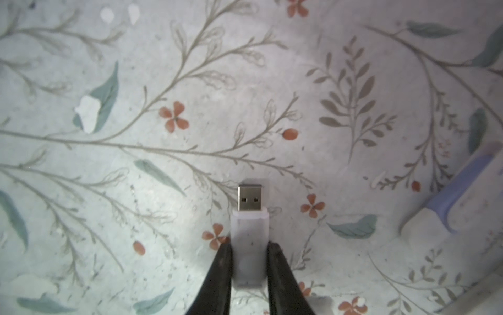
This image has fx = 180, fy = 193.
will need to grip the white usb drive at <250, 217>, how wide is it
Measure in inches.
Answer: It's about 0.7 inches across.
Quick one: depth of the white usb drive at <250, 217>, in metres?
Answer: 0.088 metres or so.
